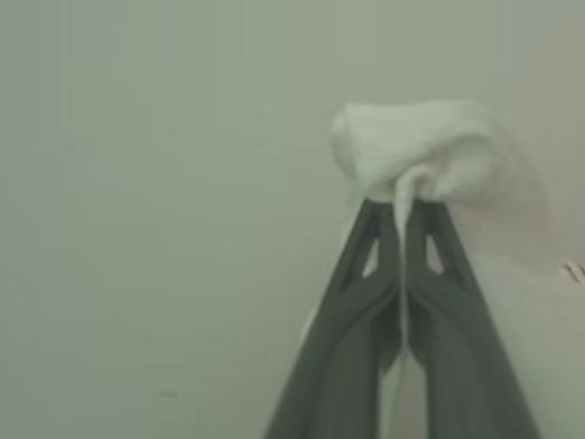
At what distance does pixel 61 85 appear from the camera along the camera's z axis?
0.26 metres

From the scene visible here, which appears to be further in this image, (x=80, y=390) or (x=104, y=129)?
(x=80, y=390)

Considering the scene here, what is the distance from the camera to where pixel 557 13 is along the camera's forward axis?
9.39 inches

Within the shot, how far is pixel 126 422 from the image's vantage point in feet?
1.05

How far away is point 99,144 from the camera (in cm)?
26.7

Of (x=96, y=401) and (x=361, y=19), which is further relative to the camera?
(x=96, y=401)

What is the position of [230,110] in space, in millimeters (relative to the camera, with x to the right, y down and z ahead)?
(-27, -49, 254)

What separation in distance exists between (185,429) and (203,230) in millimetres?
113

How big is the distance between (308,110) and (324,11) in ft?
0.14

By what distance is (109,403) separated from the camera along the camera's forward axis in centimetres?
31.7

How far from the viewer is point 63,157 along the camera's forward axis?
27.2cm

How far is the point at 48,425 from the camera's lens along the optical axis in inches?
12.87

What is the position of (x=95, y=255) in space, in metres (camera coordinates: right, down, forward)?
(-0.089, 0.015, 0.287)

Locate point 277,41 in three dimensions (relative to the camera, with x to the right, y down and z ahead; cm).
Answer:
(-0.7, -7.7, 24.0)

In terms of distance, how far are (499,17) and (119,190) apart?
0.19 m

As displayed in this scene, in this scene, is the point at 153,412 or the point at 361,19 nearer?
the point at 361,19

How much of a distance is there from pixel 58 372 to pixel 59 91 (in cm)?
14.2

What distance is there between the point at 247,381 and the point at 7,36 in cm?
19.2

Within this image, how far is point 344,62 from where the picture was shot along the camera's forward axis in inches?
9.42

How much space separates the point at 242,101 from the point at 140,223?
0.07 meters

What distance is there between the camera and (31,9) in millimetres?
250
